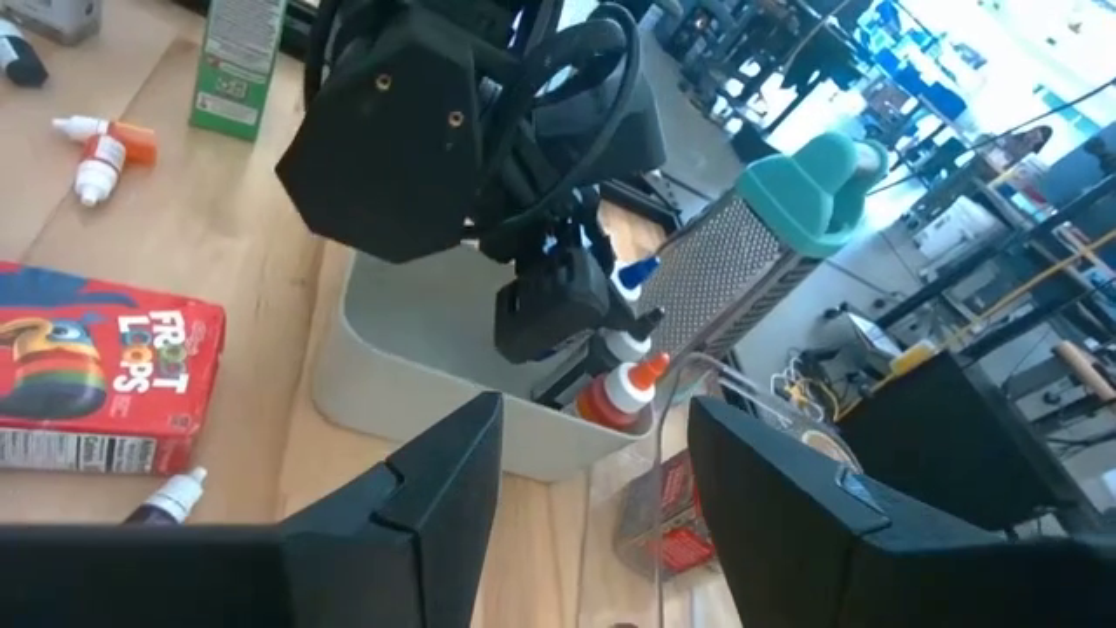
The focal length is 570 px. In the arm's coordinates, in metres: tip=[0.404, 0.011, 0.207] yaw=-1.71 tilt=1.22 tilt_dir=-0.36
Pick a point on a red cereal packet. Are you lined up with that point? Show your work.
Red cereal packet: pixel (110, 348)
Going straight down, the gripper lands: below the picture
Offset right in the picture: about -0.125 m
Offset up in the picture: about 0.097 m
Picture right, in the arm's axes = (cos(yaw), sin(yaw)) = (cos(-1.71), sin(-1.71)) = (-0.139, -0.990)
Picture up, in the arm's axes = (-sin(yaw), cos(yaw)) = (0.990, -0.139)
Move = offset right * picture right + offset up * picture up = -0.125 * (-0.139, -0.990) + 0.097 * (0.990, -0.139) = (0.113, 0.110) m
Goal = tip + move = (0.404, 0.011) + (0.113, 0.110) = (0.517, 0.121) m
Length of the move = sqrt(0.113^2 + 0.110^2) = 0.158 m
Lined up (within 0.02 m)? 0.158 >= 0.02, so no
